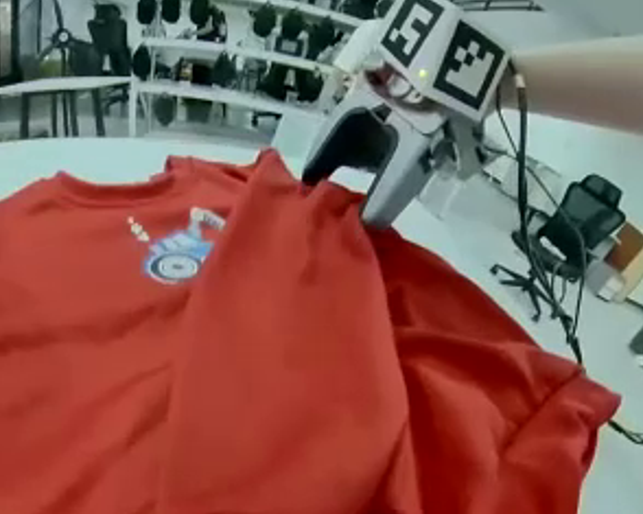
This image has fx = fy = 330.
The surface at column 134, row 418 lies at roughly 11.1 cm from the camera.
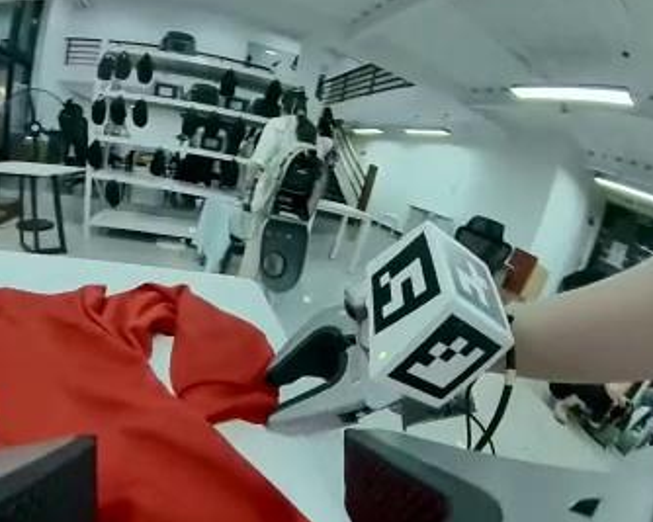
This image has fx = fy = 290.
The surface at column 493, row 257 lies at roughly 244.8 cm from the camera.
